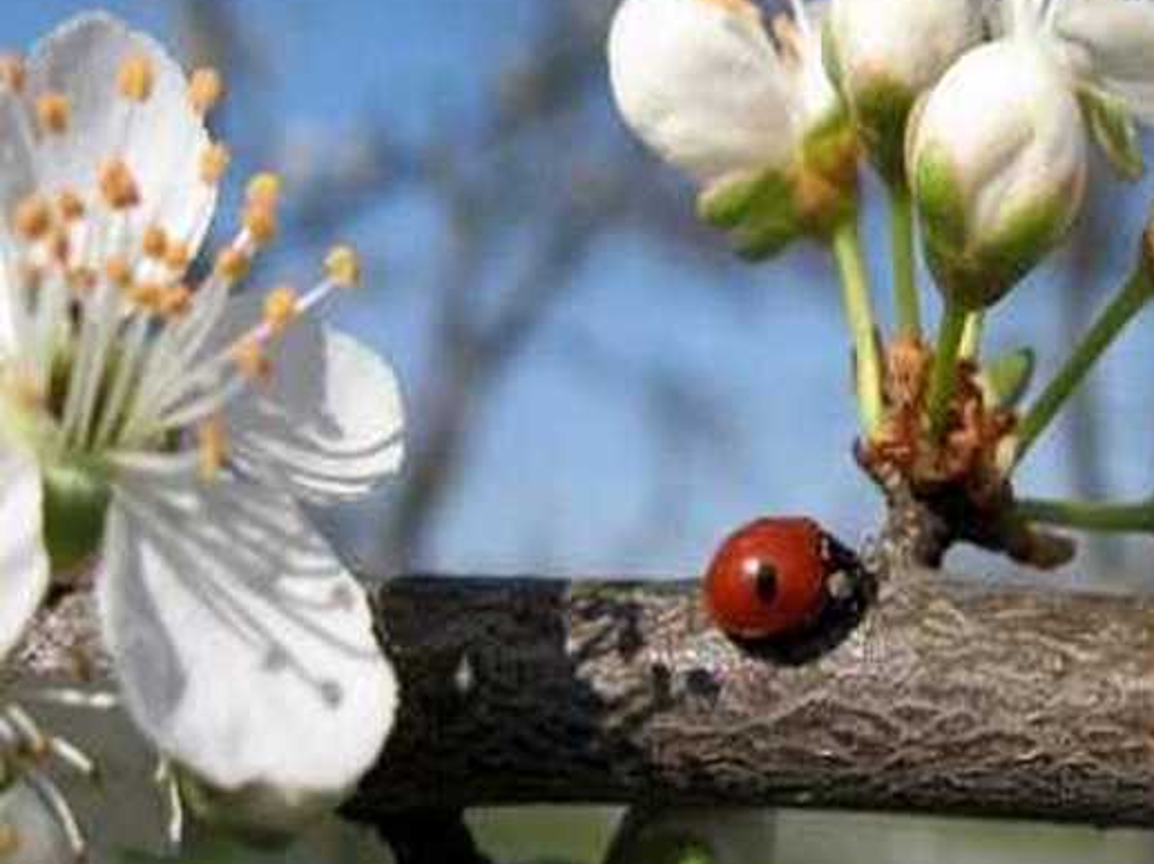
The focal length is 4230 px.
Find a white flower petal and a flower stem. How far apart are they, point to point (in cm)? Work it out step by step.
White flower petal: pixel (242, 639), depth ≈ 11.3 cm
Flower stem: pixel (858, 318), depth ≈ 12.7 cm
Gap across the image ≈ 1.9 cm
Depth gap = 12.7 - 11.3 = 1.4 cm
Straight-line distance = sqrt(gap across the image^2 + depth gap^2) = sqrt(1.9^2 + 1.4^2) = 2.4 cm
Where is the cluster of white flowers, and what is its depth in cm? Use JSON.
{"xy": [1023, 164], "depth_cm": 12.4}
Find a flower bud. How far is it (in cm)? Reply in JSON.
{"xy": [893, 10], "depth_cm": 12.7}
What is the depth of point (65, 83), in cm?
12.1
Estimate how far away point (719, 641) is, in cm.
11.7
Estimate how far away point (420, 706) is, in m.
0.116
